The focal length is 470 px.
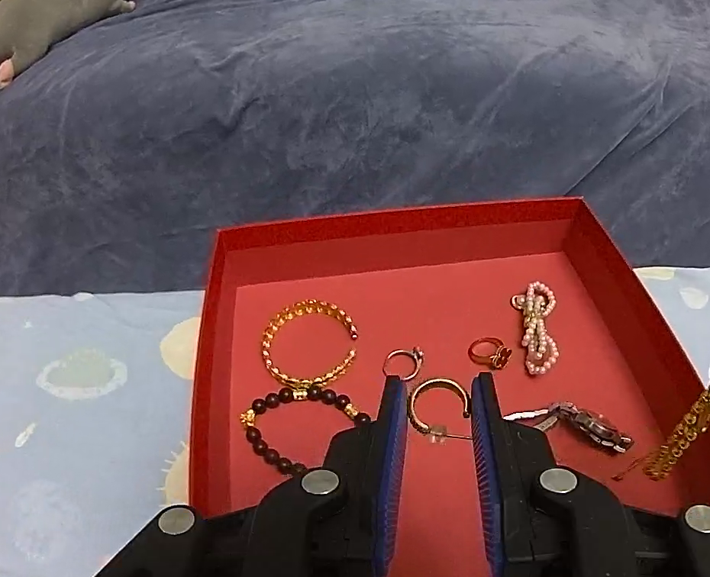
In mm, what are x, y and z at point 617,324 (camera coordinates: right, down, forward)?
(160, 24, 260)

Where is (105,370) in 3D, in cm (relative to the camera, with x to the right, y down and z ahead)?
(-16.4, 5.3, 27.4)

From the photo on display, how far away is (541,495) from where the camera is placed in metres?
0.071

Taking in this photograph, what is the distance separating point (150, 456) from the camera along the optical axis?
23.5 centimetres

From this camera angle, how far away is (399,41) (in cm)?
64.8

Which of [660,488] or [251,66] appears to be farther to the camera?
[251,66]

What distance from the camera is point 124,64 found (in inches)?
26.17

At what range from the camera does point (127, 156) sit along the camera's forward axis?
2.329 feet

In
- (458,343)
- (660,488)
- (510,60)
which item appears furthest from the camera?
(510,60)

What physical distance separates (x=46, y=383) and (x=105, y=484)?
93 mm

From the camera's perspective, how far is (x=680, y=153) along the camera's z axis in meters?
0.656

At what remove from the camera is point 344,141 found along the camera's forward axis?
69.4cm

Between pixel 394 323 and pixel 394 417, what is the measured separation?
0.601ft

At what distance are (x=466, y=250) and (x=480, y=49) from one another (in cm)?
48.1

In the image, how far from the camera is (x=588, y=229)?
11.21 inches

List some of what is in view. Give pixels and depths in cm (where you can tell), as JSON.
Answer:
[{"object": "silver watch", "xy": [593, 427], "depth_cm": 21.2}, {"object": "gold hoop", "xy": [437, 407]}, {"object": "silver ring", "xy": [402, 362]}, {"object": "dark bead bracelet", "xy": [280, 434]}, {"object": "pink pearl clip", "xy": [537, 327], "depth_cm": 26.1}, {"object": "gold chain", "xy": [681, 438]}]

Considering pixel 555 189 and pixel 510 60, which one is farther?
pixel 555 189

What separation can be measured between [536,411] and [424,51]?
59.0 centimetres
